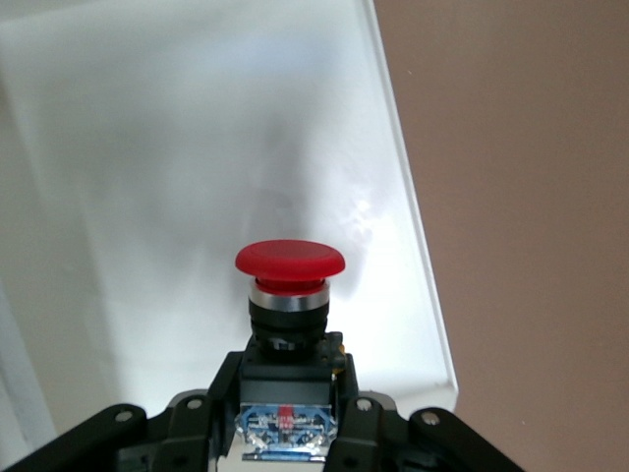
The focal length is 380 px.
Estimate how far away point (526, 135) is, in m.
0.349
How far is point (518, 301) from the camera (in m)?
0.369
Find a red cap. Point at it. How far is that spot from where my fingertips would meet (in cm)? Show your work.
Where the fingertips would meet: at (291, 376), depth ≈ 16.4 cm
Red cap: at (293, 265), depth ≈ 13.3 cm
Forward = object depth − fingertip depth = 13.3 − 16.4 = -3.1 cm
Right of the fingertips ≈ 0.3 cm
Down from the fingertips ≈ -5.0 cm
Distance = √(forward² + right² + down²) = √((-3.1)² + 0.3² + (-5.0)²) = 5.9 cm
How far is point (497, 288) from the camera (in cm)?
36.7
